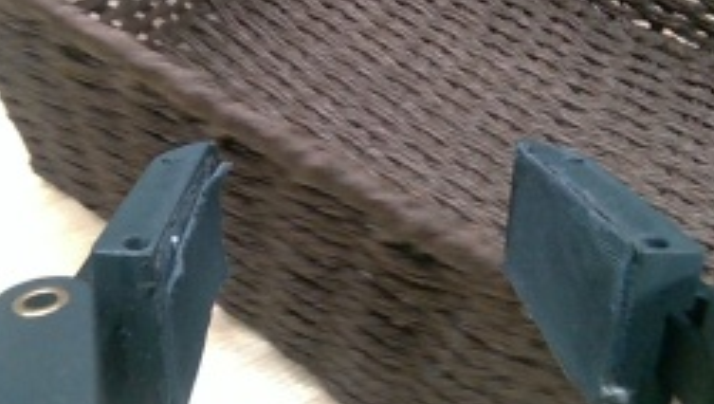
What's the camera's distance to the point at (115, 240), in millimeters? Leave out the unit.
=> 71
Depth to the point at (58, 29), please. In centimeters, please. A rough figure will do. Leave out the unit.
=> 17
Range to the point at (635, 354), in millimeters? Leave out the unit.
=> 77
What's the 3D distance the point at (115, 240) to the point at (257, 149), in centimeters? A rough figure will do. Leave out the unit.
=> 9
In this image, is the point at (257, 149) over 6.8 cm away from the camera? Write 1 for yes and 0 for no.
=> 1
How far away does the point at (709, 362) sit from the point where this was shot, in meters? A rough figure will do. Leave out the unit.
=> 0.07
